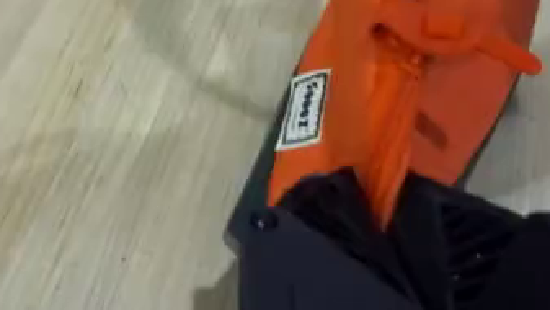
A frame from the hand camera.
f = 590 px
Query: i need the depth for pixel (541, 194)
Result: 29.8 cm
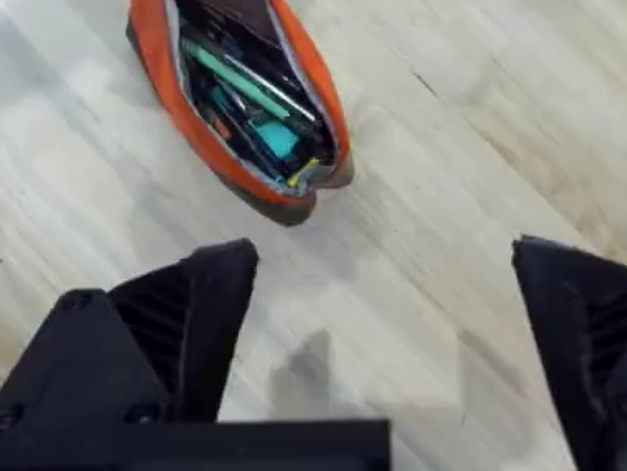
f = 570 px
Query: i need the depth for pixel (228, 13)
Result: 43.9 cm
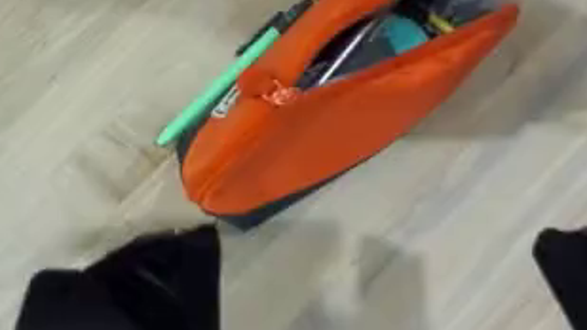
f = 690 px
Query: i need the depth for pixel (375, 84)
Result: 39.2 cm
